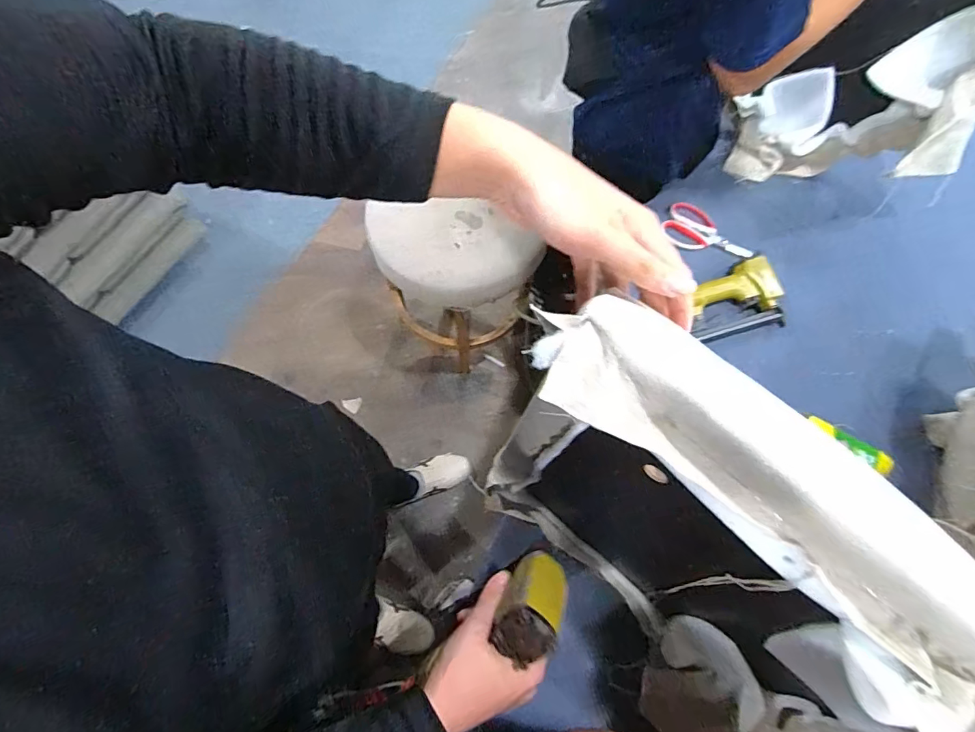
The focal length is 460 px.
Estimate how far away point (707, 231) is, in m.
0.872
